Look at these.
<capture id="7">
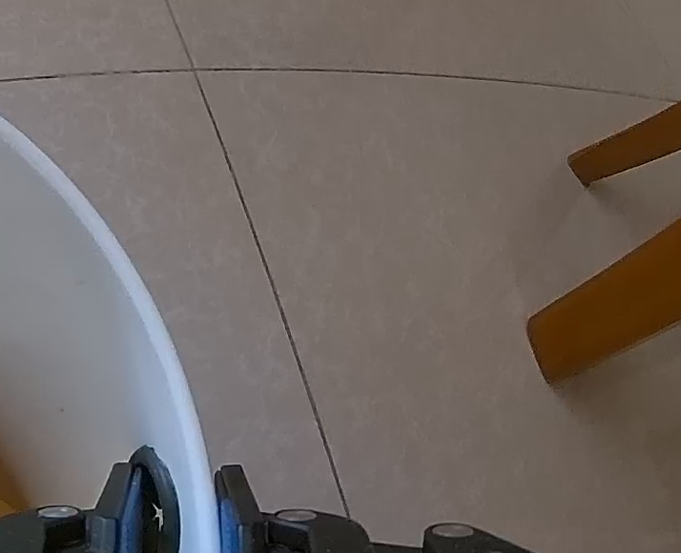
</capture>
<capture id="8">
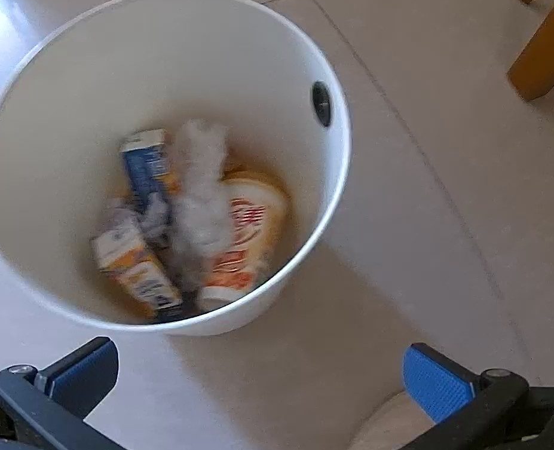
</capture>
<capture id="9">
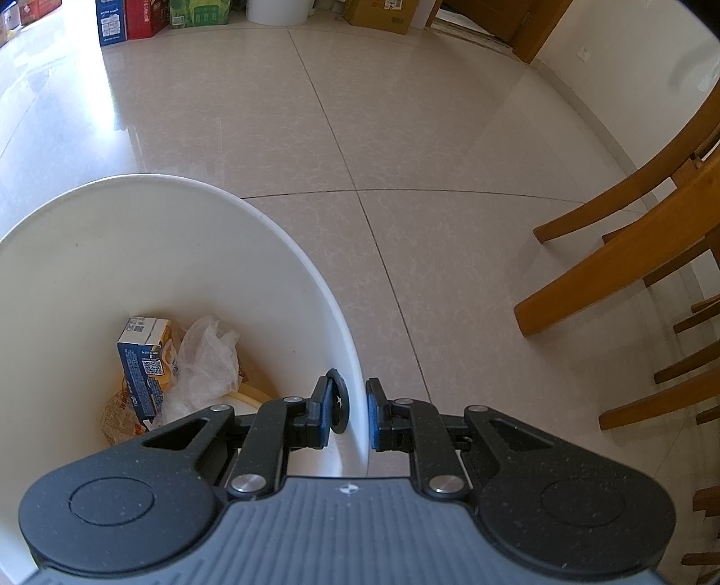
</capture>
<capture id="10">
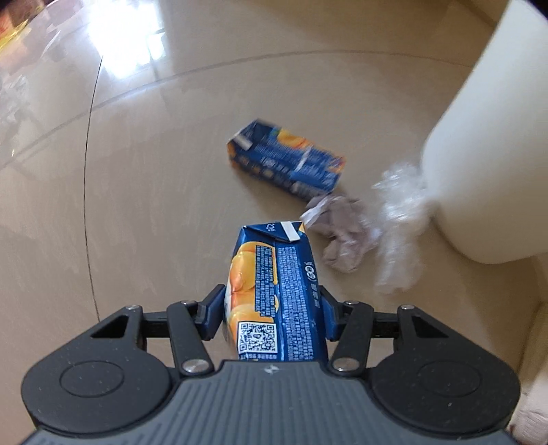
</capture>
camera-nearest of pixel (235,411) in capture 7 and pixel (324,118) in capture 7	pixel (235,411) in capture 7
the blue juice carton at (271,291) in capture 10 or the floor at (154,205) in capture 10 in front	blue juice carton
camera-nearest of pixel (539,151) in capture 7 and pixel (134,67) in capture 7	pixel (134,67) in capture 7
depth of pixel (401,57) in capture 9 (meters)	0.841
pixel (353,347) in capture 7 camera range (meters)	0.494
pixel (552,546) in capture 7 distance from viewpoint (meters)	0.497
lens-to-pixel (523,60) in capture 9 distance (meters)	1.308
